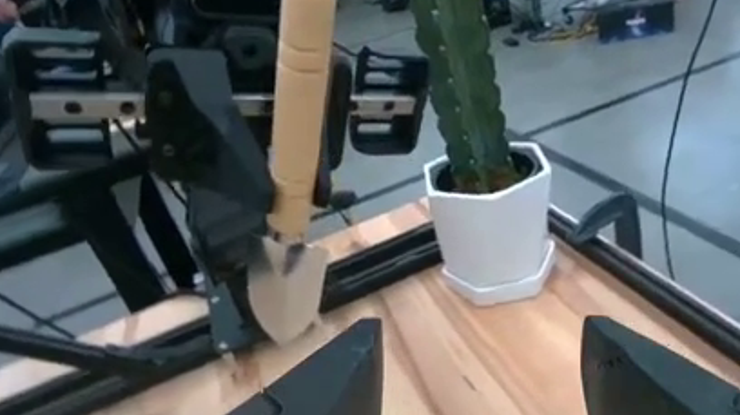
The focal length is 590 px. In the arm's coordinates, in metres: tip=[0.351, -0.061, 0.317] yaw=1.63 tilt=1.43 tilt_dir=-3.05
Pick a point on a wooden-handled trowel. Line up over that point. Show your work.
Wooden-handled trowel: at (292, 149)
Going straight down, the gripper lands: below the image
Gap right in the image ≈ -0.058 m
Gap up in the image ≈ 0.106 m
Image right, in the arm's axes = (cos(yaw), sin(yaw)) = (cos(1.63), sin(1.63)) = (-0.059, 0.998)
Image up, in the arm's axes = (-sin(yaw), cos(yaw)) = (-0.998, -0.059)
Move = gap right × image right + gap up × image up = -0.058 × (-0.059, 0.998) + 0.106 × (-0.998, -0.059) = (-0.102, -0.064) m
Target = tip + move = (0.351, -0.061) + (-0.102, -0.064) = (0.249, -0.125) m
Distance to move = √((-0.102)² + (-0.064)²) = 0.120 m
Already lined up (within 0.02 m)? 0.120 ≥ 0.02, so no
